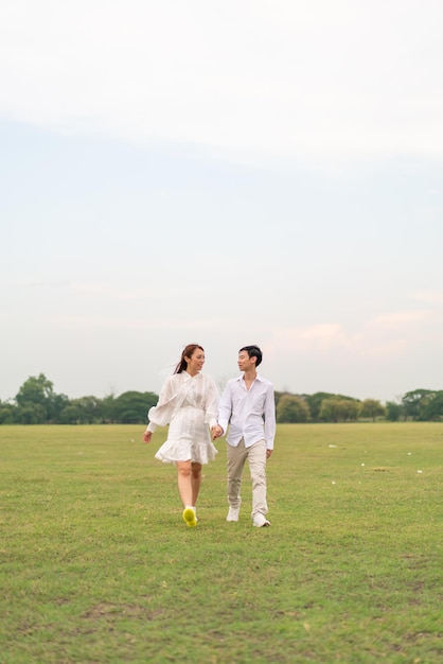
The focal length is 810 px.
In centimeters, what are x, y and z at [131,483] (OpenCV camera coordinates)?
(-189, 318, 1703)

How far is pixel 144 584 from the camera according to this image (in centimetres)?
695

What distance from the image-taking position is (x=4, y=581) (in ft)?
23.6

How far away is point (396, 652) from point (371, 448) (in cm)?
2795

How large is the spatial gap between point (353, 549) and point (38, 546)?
3.45 m

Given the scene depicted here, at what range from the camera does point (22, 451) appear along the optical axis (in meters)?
30.4

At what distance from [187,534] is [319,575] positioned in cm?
265

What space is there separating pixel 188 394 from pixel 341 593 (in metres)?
4.38

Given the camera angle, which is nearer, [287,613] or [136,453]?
[287,613]

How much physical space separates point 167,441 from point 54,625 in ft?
15.8

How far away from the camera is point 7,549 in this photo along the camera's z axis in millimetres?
8789

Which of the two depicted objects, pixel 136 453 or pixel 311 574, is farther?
pixel 136 453

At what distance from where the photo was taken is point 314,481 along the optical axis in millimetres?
17516

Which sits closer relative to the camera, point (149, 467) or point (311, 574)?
point (311, 574)

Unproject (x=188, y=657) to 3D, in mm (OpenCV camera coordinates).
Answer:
(-210, 2044, 5082)

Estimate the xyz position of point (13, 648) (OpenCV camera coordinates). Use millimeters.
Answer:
(-1380, 2096, 5352)

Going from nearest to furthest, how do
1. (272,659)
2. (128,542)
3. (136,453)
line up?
(272,659), (128,542), (136,453)

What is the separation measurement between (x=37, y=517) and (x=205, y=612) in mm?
5981

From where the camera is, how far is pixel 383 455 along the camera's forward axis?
27.2m

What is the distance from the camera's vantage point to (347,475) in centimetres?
1891

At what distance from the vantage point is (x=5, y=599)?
6555 mm

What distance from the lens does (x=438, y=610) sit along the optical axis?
6184 mm

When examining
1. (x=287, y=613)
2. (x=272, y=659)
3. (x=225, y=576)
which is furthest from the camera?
(x=225, y=576)
